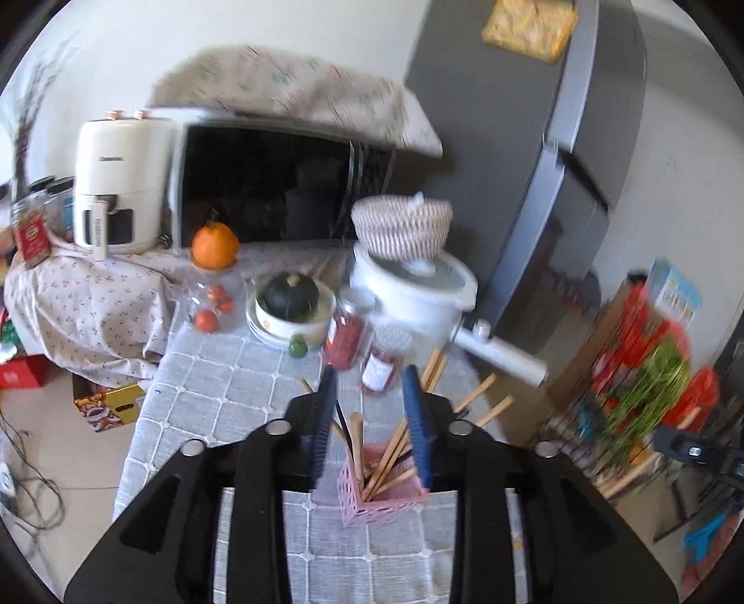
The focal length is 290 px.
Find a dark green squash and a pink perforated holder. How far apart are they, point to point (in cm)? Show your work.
Dark green squash: pixel (290, 294), depth ≈ 48.4 cm
Pink perforated holder: pixel (383, 504), depth ≈ 22.8 cm
Gap across the image ≈ 25.9 cm
Depth gap = 48.4 - 22.8 = 25.6 cm
Total distance = √(gap across the image² + depth gap²) = √(25.9² + 25.6²) = 36.4 cm
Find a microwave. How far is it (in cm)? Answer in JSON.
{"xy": [277, 179], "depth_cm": 49.8}
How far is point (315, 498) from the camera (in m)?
0.298
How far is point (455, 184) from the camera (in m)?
0.679
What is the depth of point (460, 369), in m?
0.579
